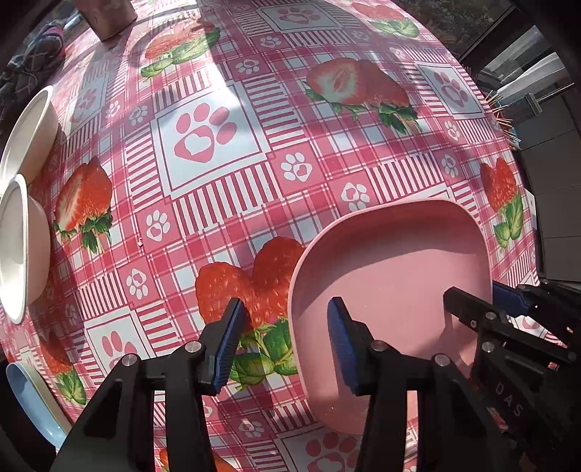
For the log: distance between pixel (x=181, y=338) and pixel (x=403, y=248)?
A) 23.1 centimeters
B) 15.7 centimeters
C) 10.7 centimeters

B

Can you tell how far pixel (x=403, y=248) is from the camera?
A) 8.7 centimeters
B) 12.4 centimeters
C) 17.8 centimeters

B

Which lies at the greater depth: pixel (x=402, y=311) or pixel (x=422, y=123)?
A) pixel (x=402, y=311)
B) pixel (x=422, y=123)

B

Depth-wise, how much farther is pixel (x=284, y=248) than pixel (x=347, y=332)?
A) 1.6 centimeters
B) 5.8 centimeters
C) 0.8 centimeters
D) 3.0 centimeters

B

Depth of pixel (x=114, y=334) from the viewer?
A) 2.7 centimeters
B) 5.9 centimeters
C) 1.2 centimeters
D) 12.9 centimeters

D

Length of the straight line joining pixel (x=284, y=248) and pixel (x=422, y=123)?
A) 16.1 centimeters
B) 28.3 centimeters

A

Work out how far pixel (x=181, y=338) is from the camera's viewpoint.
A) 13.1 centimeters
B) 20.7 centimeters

A

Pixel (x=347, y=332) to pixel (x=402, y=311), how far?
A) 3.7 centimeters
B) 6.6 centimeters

B

